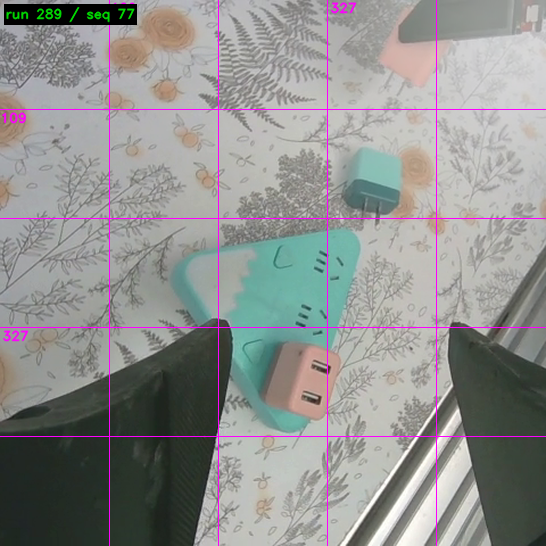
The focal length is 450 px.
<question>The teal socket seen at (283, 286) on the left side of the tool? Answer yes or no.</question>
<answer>Yes</answer>
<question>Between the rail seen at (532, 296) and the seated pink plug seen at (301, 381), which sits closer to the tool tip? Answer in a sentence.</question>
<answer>Go with the seated pink plug.</answer>
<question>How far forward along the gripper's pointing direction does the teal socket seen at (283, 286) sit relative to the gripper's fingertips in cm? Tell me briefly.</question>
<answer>10.8 cm from the fingertips.</answer>
